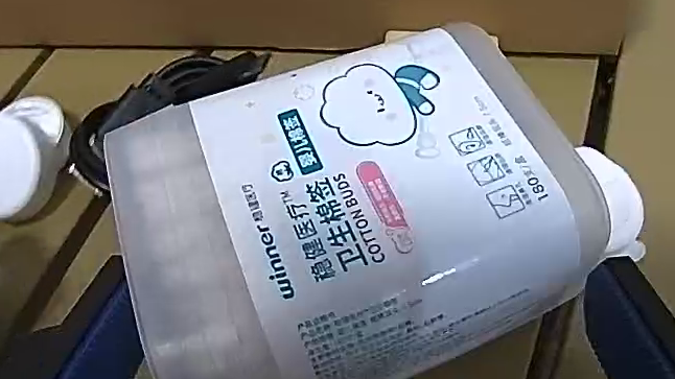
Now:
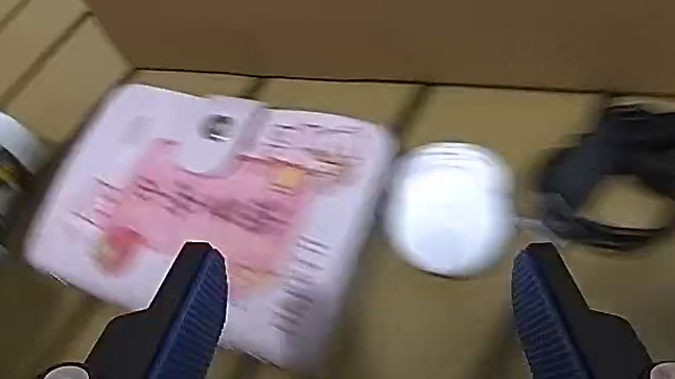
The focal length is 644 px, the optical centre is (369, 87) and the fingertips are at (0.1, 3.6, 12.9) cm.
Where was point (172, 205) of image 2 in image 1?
out of view
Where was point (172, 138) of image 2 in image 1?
out of view
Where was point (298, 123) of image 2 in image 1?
out of view
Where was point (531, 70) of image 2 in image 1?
[151, 29]
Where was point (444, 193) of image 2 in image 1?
out of view
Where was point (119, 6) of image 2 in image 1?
out of view
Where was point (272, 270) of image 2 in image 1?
out of view
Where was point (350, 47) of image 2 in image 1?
out of view
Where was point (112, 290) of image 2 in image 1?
out of view
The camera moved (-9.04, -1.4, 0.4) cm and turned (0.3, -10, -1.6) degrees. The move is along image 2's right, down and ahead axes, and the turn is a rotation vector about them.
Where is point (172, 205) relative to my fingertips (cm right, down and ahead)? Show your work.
Same point in image 1: out of view, so can't triangulate
Estimated depth ~ 17.6 cm
Right of the camera ~ -5.6 cm
Down from the camera ~ 3.4 cm
From the fingertips = (right, down, depth) - fingertips = (-5.6, 3.4, 17.6) - (0.1, 3.6, 12.9) = (-5.7, -0.2, 4.7) cm
If I closed now, would that point be between the fingertips? no
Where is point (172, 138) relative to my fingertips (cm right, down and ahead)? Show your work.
Same point in image 1: out of view, so can't triangulate
Estimated depth ~ 19.3 cm
Right of the camera ~ -6.1 cm
Down from the camera ~ 1.6 cm
From the fingertips = (right, down, depth) - fingertips = (-6.1, 1.6, 19.3) - (0.1, 3.6, 12.9) = (-6.2, -2.0, 6.4) cm
If I closed now, would that point be between the fingertips? no
